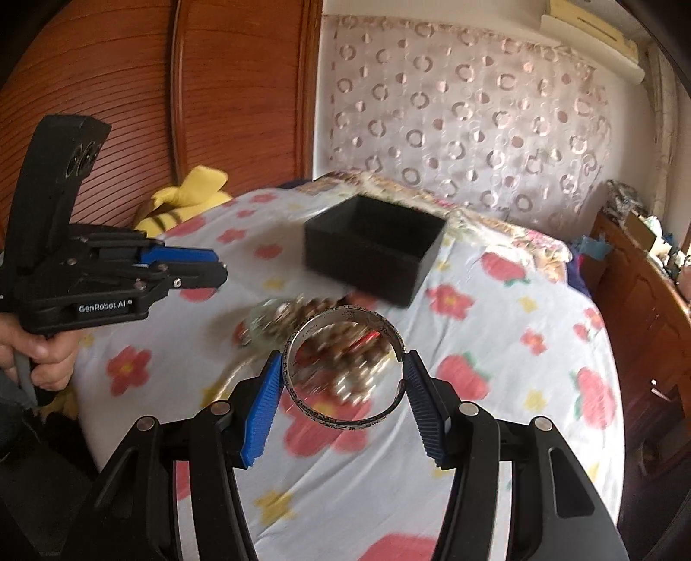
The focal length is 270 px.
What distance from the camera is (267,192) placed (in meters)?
0.505

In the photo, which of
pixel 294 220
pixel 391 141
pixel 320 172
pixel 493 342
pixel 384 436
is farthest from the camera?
pixel 320 172

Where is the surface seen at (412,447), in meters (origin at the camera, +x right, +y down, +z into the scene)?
(0.046, 0.106, 0.154)

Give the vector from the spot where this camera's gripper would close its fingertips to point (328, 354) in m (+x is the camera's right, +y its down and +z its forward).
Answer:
(-0.013, 0.009, 0.055)

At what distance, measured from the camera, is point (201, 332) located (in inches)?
8.67

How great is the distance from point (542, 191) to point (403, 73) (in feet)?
4.525

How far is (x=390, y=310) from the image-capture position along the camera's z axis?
10.18 inches

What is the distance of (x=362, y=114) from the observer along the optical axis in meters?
1.835

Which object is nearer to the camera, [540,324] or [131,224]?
[540,324]

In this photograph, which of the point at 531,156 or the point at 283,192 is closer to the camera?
the point at 283,192

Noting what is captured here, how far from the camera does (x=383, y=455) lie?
15.0cm

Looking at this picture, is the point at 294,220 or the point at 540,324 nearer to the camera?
the point at 540,324

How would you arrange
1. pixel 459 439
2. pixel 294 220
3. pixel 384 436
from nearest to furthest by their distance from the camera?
pixel 459 439 → pixel 384 436 → pixel 294 220

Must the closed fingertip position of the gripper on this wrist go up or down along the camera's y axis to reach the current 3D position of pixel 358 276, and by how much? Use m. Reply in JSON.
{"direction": "up", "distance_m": 0.051}

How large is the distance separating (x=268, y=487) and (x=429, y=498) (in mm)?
101

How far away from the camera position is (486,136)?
1503 mm

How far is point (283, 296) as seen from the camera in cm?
26.5

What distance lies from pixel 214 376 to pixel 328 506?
0.427 feet

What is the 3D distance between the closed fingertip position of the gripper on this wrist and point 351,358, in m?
0.054

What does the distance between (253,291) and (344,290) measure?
0.096m

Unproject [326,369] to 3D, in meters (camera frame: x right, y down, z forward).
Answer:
(-0.014, 0.061, 0.199)

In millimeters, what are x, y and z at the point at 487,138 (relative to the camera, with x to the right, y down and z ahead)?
(1052, -1117, 1508)

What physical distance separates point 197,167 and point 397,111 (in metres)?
1.737

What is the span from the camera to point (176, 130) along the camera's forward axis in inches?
24.84

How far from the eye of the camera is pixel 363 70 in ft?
5.211

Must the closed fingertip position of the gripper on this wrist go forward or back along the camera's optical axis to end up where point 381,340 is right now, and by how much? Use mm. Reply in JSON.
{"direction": "forward", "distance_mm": 66}

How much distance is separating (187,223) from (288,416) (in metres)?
0.382
